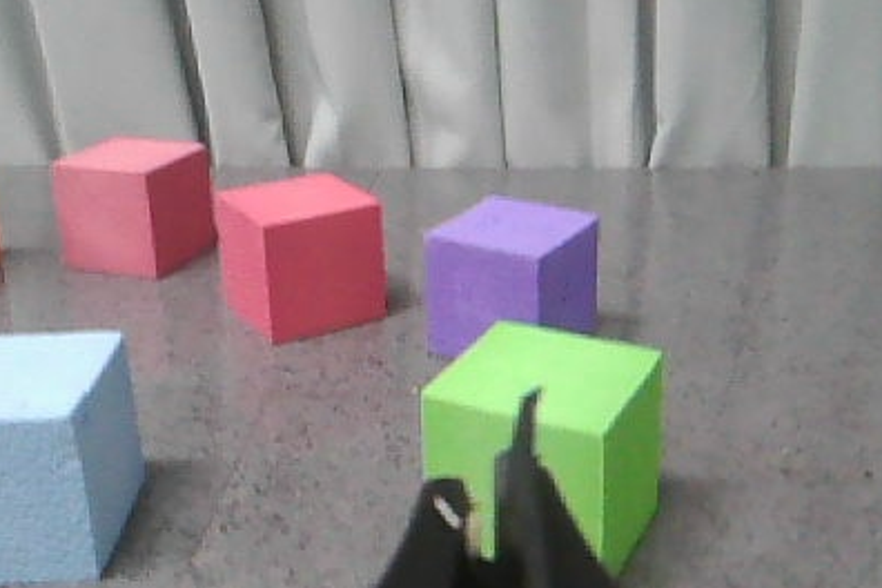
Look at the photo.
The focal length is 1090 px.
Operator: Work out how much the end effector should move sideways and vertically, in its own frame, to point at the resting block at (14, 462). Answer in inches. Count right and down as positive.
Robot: -5.7, 4.2
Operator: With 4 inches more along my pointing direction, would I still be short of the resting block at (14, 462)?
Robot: Yes
